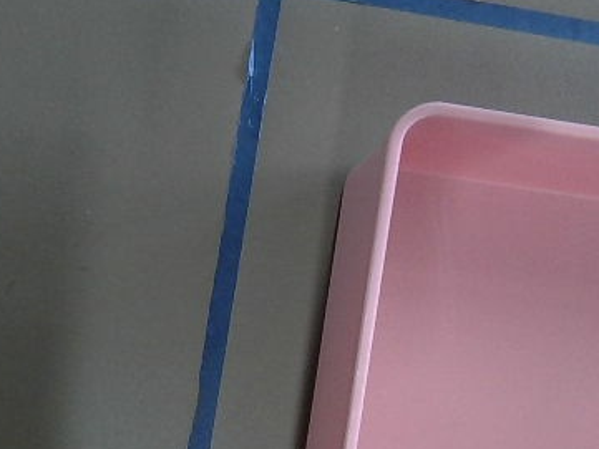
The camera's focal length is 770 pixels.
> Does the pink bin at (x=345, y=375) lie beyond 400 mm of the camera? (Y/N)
N
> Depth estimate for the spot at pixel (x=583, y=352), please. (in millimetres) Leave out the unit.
365
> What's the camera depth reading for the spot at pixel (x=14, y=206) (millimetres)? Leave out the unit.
329
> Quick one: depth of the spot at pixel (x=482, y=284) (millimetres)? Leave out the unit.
357
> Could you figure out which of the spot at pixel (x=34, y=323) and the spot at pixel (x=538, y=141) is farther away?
spot at pixel (x=34, y=323)
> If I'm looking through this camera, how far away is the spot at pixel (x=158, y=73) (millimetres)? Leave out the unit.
339
